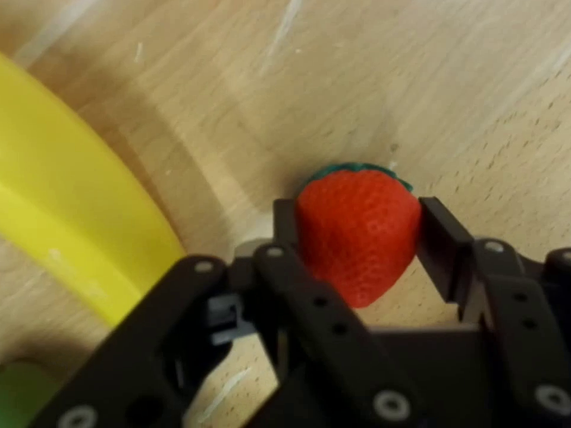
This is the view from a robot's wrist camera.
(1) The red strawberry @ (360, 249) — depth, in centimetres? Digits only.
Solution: 14.3
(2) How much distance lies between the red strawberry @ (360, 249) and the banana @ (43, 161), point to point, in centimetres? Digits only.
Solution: 9.7
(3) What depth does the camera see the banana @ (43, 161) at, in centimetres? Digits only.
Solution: 12.1
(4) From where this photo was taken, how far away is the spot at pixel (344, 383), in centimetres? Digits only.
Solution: 7.0
